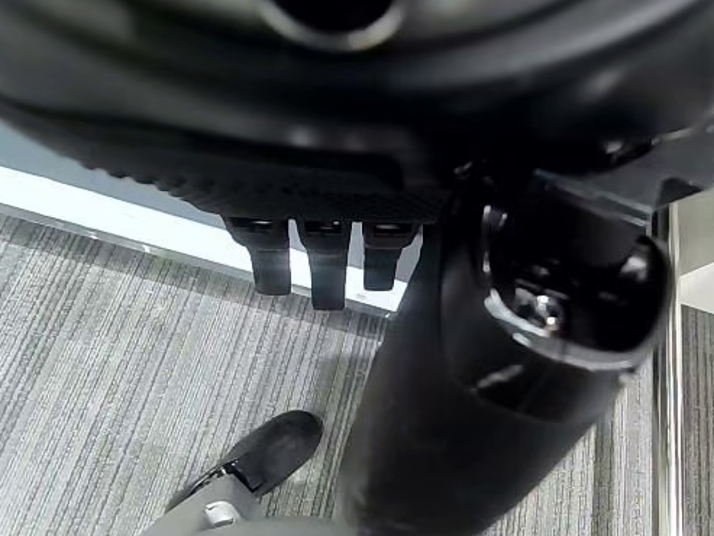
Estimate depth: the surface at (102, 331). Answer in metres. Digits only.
0.538

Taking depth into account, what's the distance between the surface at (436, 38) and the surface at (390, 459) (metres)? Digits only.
0.076

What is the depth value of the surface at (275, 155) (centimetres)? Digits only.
7.1

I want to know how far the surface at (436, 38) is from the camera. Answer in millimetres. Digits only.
58

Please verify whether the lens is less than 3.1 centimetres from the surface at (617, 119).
no

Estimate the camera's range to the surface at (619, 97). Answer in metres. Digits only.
0.063

